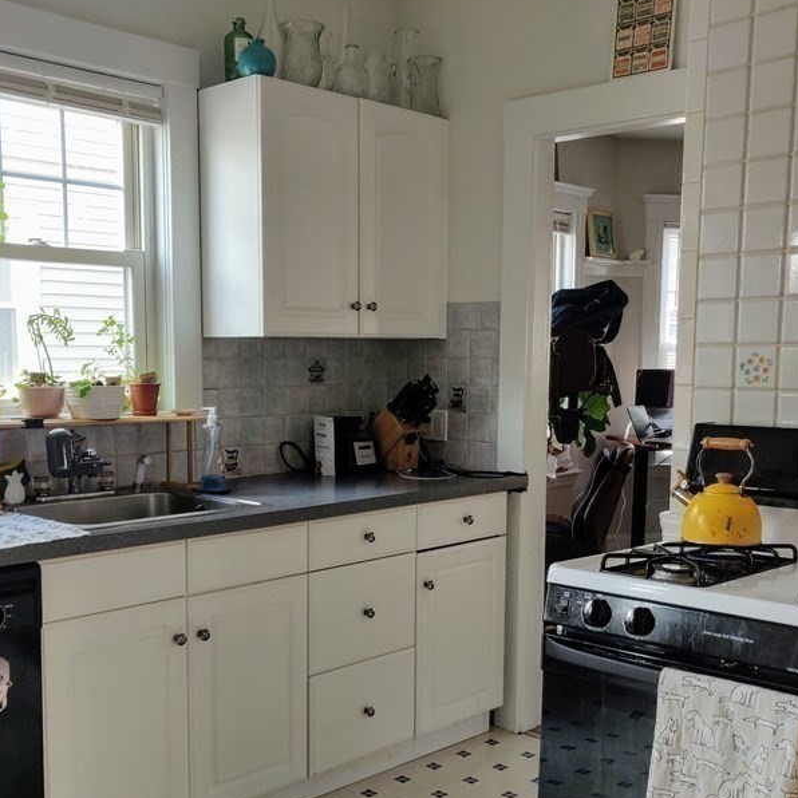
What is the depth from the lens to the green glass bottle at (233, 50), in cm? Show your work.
Edge pixels: (244, 18), (224, 79)
Real span across the line of sight ≈ 20.6 cm
Span in pixels = √((244 - 224)² + (79 - 18)²) = 64 px
Focal length ≈ 990 px
Distance from the camera = focal length × real span / span in pixels = 990 × 20.6 / 64 = 318.7 cm
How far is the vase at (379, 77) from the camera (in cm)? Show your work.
Edge pixels: (380, 52), (376, 101)
Real span across the line of sight ≈ 17.2 cm
Span in pixels = √((380 - 376)² + (101 - 52)²) = 49 px
Distance from the camera = focal length × real span / span in pixels = 990 × 17.2 / 49 = 347.5 cm
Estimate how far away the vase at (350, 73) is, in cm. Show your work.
Edge pixels: (350, 43), (350, 96)
Real span across the line of sight ≈ 18.0 cm
Span in pixels = 96 - 43 = 53 px
Distance from the camera = focal length × real span / span in pixels = 990 × 18.0 / 53 = 336.2 cm
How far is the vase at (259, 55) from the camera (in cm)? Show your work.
Edge pixels: (236, 58), (276, 58)
Real span across the line of sight ≈ 12.3 cm
Span in pixels = 276 - 236 = 40 px
Distance from the camera = focal length × real span / span in pixels = 990 × 12.3 / 40 = 304.4 cm
